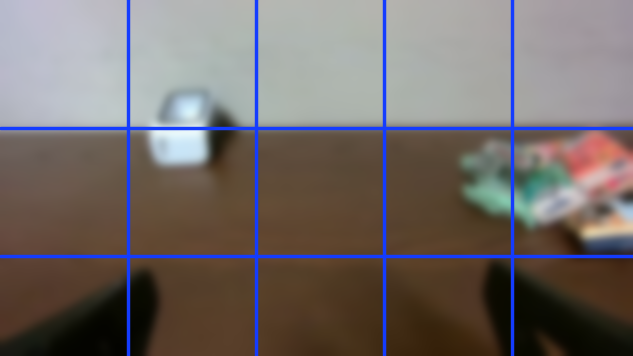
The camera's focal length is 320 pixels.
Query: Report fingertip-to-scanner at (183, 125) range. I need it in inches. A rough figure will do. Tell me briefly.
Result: Close to 18 in.
